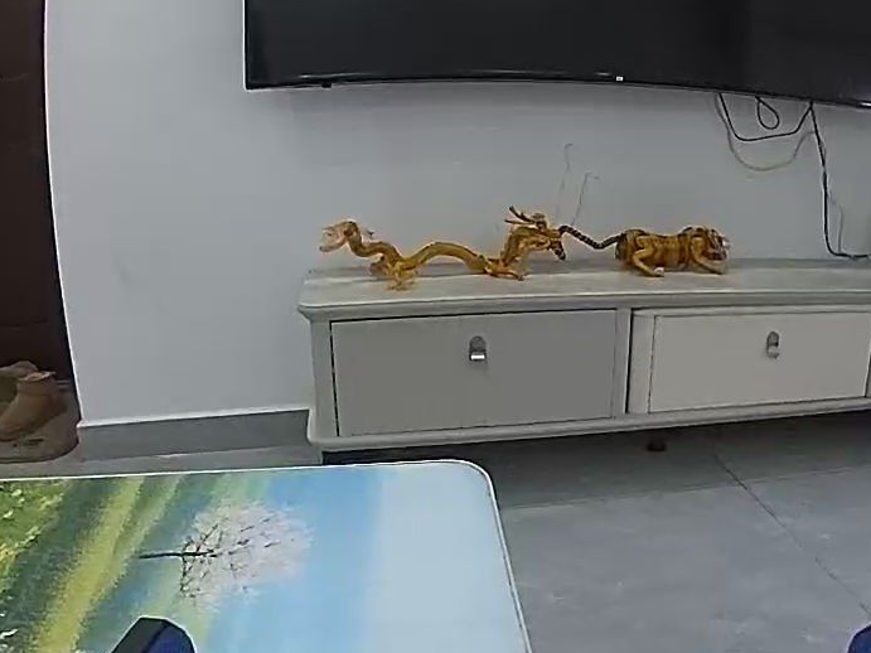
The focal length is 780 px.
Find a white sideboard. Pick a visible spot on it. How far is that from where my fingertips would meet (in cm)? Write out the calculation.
Where the fingertips would meet: pixel (528, 621), depth ≈ 12.9 cm
White sideboard: pixel (585, 344), depth ≈ 152.5 cm
Forward = object depth - fingertip depth = 152.5 - 12.9 = 139.6 cm
Right of the fingertips ≈ 12.4 cm
Down from the fingertips ≈ -15.9 cm
Distance = √(forward² + right² + down²) = √(139.6² + 12.4² + (-15.9)²) = 141.0 cm
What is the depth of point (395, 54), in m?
1.454
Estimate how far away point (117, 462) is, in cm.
166.8
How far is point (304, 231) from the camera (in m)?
1.608
